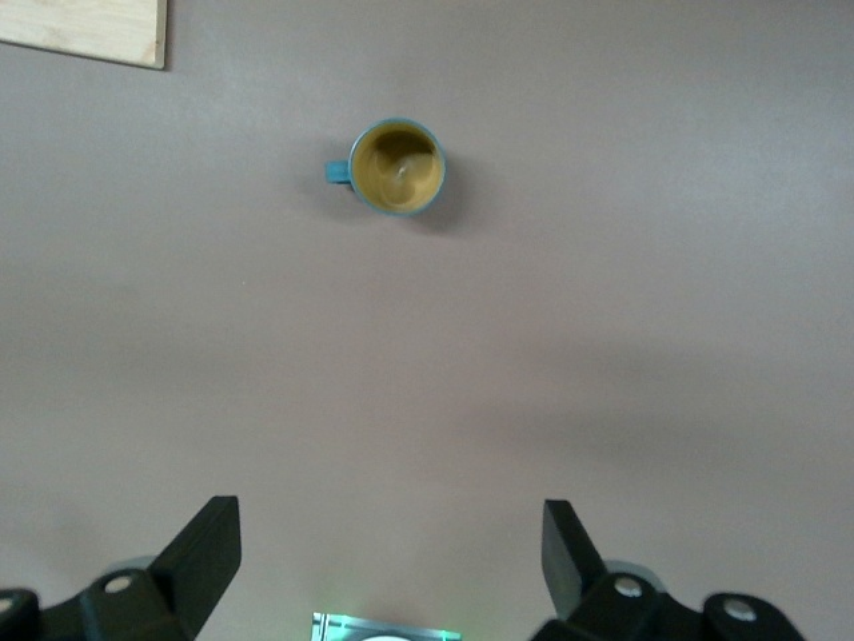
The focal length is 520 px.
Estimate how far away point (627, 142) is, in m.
0.522
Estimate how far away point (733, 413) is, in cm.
59.0
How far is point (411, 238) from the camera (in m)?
0.550
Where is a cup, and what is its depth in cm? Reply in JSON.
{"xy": [395, 163], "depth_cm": 53.0}
